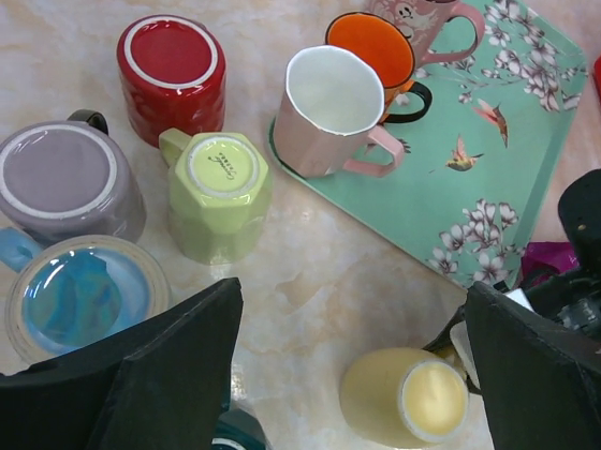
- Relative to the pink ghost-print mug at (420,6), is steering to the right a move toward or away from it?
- Toward.
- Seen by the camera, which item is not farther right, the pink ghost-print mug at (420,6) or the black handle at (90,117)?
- The black handle.
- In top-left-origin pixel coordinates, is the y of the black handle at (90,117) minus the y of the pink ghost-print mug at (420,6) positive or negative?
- Positive.
